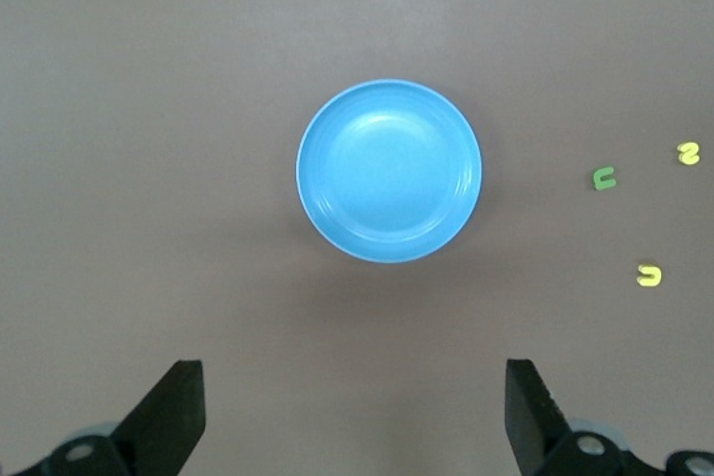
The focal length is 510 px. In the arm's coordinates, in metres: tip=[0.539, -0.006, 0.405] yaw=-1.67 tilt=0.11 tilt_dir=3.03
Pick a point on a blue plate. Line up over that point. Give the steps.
Blue plate: at (389, 159)
Where the gripper would land: (379, 161)
Gap right in the picture ≈ 0.011 m
Gap up in the picture ≈ 0.002 m
Picture right, in the arm's axes = (cos(yaw), sin(yaw)) = (cos(-1.67), sin(-1.67)) = (-0.099, -0.995)
Picture up, in the arm's axes = (-sin(yaw), cos(yaw)) = (0.995, -0.099)
Move = gap right × picture right + gap up × picture up = 0.011 × (-0.099, -0.995) + 0.002 × (0.995, -0.099) = (0.001, -0.011) m
New position = tip + move = (0.539, -0.006) + (0.001, -0.011) = (0.540, -0.017) m
Length of the move = √(0.001² + (-0.011)²) = 0.011 m
Lined up already (within 0.02 m)? 0.011 < 0.02, so yes
